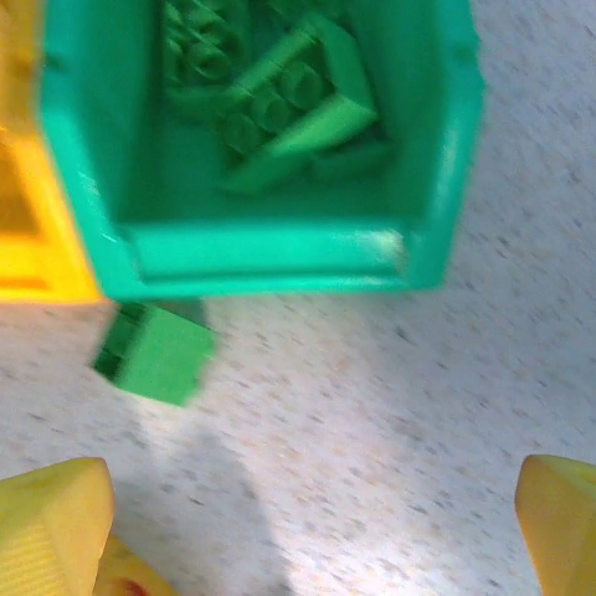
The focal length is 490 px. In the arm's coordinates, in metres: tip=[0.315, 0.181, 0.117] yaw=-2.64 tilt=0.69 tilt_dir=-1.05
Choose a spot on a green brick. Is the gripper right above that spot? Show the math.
Green brick: at (157, 350)
Spot straight below the gripper: (317, 448)
Offset right in the picture ≈ -0.056 m
Offset up in the picture ≈ 0.035 m
Picture right, in the arm's axes = (cos(yaw), sin(yaw)) = (cos(-2.64), sin(-2.64)) = (-0.877, -0.481)
Picture up, in the arm's axes = (-sin(yaw), cos(yaw)) = (0.481, -0.877)
Move = offset right × picture right + offset up × picture up = -0.056 × (-0.877, -0.481) + 0.035 × (0.481, -0.877) = (0.066, -0.004) m
New position = tip + move = (0.315, 0.181) + (0.066, -0.004) = (0.381, 0.177) m
Length of the move = √(0.066² + (-0.004)²) = 0.066 m
Lined up (within 0.02 m)? 0.066 ≥ 0.02, so no
